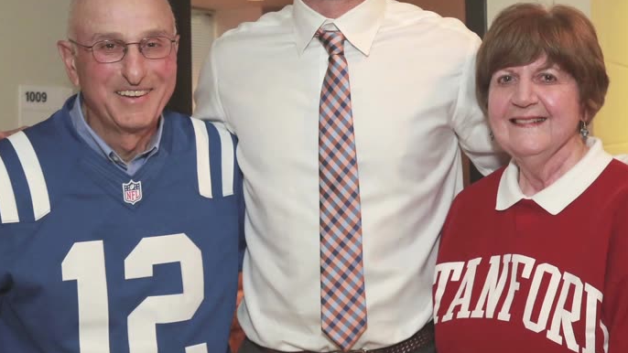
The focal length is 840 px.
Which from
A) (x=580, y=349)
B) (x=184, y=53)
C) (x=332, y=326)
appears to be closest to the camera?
(x=580, y=349)

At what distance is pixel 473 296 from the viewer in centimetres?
159

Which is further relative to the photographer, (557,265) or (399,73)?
(399,73)

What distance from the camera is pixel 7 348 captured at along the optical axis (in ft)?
5.58

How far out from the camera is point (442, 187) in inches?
73.2

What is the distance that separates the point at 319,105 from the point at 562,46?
20.9 inches

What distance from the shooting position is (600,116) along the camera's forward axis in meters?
2.55

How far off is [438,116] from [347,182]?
10.4 inches

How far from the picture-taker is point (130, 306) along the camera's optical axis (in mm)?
1672

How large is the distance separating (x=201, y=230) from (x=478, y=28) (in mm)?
1142

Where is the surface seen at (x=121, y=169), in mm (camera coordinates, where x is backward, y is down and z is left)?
(-1714, -15, 389)

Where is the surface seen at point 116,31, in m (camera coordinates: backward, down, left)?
(-1.69, -0.29, 0.40)

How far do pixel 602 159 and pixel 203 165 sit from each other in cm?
81

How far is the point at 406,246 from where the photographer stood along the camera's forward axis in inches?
70.5

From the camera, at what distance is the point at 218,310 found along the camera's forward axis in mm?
1762

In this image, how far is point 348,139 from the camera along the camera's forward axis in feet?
5.77

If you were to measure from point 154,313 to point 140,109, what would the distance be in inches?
15.9

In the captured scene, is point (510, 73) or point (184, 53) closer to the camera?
point (510, 73)

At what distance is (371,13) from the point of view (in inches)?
73.1

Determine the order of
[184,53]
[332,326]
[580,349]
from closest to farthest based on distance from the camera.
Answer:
[580,349], [332,326], [184,53]

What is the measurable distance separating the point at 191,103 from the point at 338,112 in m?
1.65

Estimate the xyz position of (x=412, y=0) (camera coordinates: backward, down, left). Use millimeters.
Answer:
(-3421, -726, -405)

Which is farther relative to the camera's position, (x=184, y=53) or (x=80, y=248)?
(x=184, y=53)
